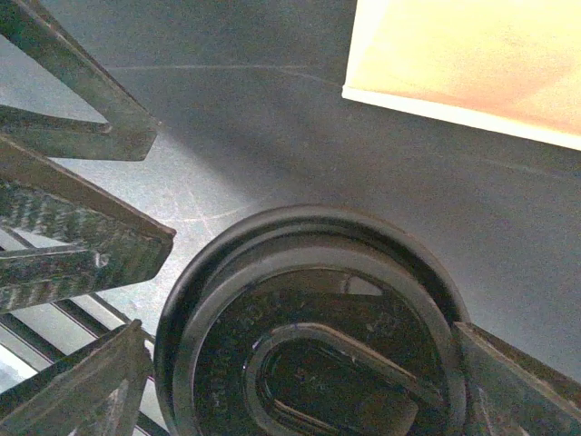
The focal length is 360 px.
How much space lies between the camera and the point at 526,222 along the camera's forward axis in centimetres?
20.1

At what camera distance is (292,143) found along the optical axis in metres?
0.204

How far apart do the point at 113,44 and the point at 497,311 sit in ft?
0.893

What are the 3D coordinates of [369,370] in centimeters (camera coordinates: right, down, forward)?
(2.0, 3.7, 8.7)

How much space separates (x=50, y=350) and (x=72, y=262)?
176mm

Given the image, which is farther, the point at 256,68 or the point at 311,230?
the point at 256,68

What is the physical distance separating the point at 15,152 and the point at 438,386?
102 millimetres

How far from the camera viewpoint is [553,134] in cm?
18.8

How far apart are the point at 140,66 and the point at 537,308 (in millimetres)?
270

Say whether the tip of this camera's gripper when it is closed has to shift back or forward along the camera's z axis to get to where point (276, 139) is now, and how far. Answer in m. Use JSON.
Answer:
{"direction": "forward", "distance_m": 0.108}

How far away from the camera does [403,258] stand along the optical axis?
0.312 ft

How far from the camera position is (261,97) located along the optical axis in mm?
203

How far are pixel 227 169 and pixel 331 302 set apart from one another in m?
0.137

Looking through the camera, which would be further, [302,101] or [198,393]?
[302,101]

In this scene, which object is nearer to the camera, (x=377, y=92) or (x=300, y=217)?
(x=300, y=217)

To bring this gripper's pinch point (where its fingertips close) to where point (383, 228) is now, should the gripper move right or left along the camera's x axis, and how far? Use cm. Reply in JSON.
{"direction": "right", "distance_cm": 2.3}

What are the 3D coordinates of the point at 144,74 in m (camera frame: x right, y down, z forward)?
(-0.082, -0.084, 0.205)

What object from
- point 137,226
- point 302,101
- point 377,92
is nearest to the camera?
point 137,226

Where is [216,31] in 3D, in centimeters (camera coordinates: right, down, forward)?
(-4.0, -10.8, 20.2)

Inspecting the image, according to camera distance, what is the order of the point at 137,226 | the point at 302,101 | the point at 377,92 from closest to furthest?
the point at 137,226 → the point at 377,92 → the point at 302,101

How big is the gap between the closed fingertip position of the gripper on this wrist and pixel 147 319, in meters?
0.146

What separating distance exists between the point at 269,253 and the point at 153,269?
0.031m

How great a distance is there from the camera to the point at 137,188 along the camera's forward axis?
0.207 metres

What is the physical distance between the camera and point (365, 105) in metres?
0.201

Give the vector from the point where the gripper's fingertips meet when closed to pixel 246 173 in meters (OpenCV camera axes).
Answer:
(-0.026, -0.060, 0.110)

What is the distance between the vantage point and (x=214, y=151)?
0.205 meters

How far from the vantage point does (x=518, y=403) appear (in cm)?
6.0
